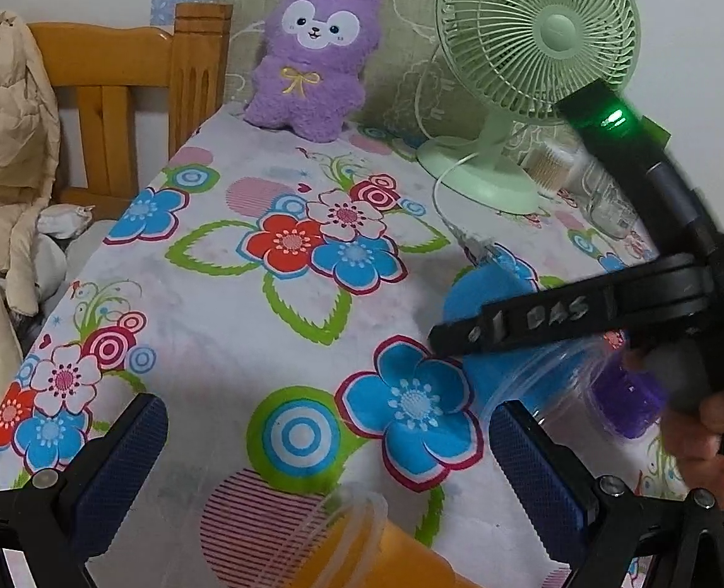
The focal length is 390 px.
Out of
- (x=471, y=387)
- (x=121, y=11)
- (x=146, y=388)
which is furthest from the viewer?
(x=121, y=11)

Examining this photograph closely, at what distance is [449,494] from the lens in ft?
0.568

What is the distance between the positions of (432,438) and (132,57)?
0.557m

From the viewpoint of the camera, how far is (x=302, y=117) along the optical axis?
41.1 centimetres

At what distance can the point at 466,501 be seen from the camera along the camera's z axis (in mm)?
172

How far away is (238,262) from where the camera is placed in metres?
0.252

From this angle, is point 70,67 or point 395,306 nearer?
point 395,306

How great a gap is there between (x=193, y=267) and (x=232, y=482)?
143 mm

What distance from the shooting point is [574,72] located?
0.282 m

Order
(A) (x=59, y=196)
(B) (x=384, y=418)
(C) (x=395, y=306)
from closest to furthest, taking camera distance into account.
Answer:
(B) (x=384, y=418)
(C) (x=395, y=306)
(A) (x=59, y=196)

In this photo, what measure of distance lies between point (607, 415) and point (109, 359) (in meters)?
0.314

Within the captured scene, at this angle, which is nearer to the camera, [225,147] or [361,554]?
[361,554]

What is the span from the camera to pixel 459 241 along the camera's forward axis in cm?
34.7

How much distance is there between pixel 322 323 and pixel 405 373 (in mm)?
58

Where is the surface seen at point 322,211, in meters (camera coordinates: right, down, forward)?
(-0.033, -0.071, 0.325)

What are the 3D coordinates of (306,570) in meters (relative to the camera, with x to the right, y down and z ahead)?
(-0.014, 0.078, 0.089)

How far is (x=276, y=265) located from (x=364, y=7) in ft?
1.137

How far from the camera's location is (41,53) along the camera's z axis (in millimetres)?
340

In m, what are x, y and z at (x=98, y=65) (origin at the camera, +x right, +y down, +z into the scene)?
(-0.362, -0.323, 0.381)

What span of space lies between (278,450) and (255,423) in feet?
0.059

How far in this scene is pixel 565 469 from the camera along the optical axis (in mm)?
75

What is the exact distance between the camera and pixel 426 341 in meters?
0.246

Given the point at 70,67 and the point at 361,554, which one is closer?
the point at 361,554
